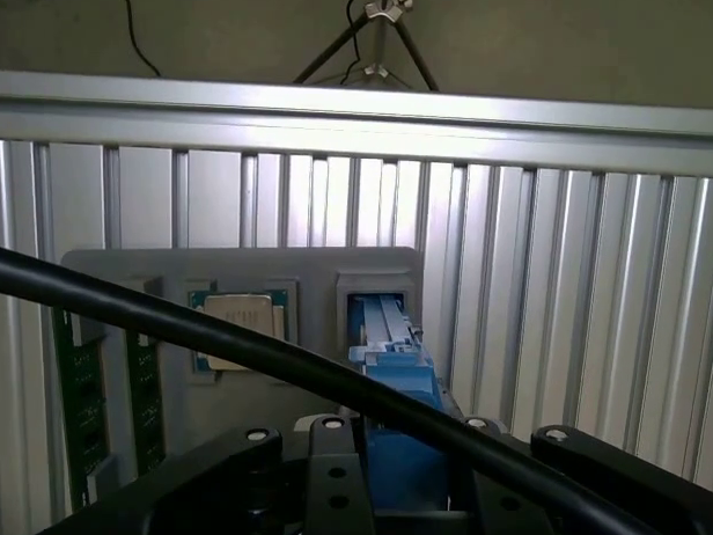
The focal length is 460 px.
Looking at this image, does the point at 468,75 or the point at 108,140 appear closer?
the point at 108,140

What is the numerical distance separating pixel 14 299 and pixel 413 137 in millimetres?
253

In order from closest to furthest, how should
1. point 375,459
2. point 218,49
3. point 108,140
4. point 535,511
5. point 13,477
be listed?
point 535,511 < point 375,459 < point 108,140 < point 13,477 < point 218,49

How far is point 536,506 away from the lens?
0.078 metres

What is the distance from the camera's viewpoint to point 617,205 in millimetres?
264

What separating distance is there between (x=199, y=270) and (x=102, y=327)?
0.212 ft

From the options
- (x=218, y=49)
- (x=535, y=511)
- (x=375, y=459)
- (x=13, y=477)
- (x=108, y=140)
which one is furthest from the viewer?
(x=218, y=49)

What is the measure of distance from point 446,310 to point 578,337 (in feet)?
0.271

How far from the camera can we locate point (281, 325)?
24.9 centimetres

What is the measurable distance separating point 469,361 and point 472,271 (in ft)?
0.179

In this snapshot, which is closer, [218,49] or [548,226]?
[548,226]

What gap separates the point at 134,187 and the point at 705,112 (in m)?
0.328

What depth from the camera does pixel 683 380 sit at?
275 millimetres

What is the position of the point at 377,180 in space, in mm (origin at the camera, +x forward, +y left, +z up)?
(261, -12, 50)

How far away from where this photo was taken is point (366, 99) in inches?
10.06

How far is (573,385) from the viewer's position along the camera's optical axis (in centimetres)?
27.5

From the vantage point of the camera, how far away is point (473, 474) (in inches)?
3.46

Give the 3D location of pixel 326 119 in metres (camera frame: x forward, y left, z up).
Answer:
(0.259, 0.017, 0.083)

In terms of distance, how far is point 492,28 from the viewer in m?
1.110

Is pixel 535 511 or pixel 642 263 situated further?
pixel 642 263

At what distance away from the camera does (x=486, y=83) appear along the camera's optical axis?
3.650 feet

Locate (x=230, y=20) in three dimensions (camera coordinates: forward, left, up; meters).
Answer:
(1.098, 0.302, 0.595)

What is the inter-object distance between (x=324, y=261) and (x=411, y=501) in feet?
0.531
